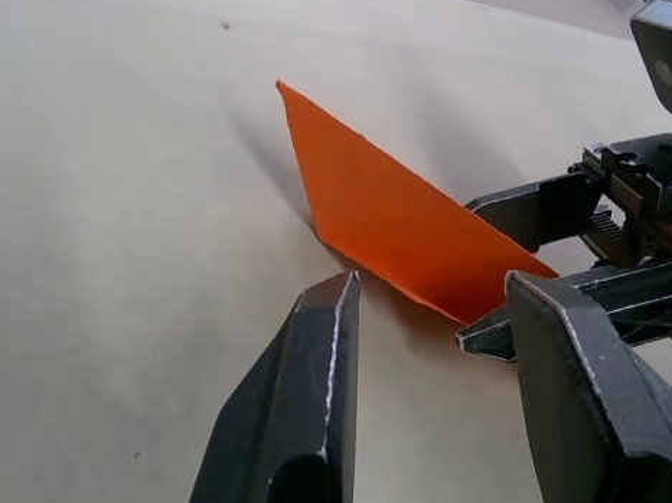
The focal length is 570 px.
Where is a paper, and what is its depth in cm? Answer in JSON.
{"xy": [379, 214], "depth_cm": 19.3}
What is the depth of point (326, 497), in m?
0.061
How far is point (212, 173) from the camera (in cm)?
18.9
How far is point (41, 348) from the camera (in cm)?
13.2
